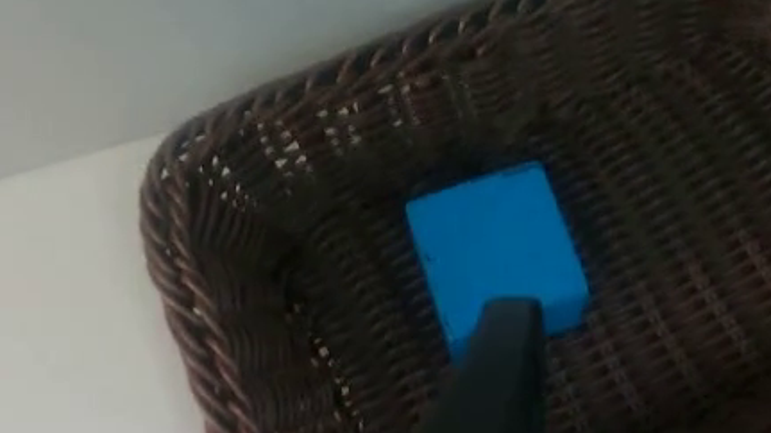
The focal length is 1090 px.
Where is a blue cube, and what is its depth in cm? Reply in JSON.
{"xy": [489, 237], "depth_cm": 36.7}
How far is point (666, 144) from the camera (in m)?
0.442
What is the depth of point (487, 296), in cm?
35.8
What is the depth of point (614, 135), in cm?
44.3
